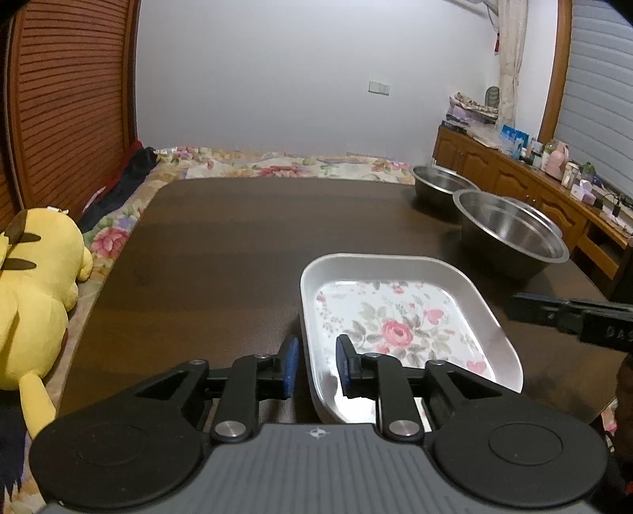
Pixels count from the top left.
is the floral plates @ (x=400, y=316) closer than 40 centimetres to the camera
Yep

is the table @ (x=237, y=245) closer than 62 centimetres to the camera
Yep

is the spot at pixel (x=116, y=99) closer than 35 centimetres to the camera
Nope

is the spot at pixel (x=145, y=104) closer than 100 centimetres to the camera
Nope

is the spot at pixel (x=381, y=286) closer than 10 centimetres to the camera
Nope

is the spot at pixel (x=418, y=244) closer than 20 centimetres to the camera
Nope

